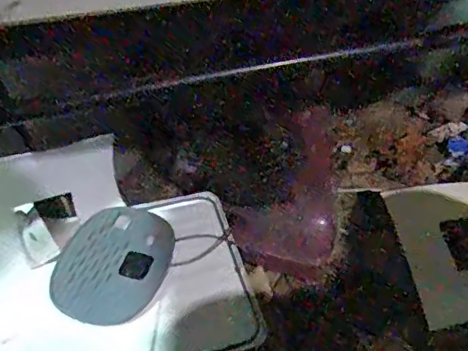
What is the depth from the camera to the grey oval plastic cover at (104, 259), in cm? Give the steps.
Opposite edges: (54, 265), (169, 265)
Actual size parallel to the image plane: about 17.2 cm
Apparent size = 169 - 54 = 115 px
Focal length: about 540 px
Distance from the camera = focal length * actual size / apparent size = 540 * 17.2 / 115 = 80.8 cm
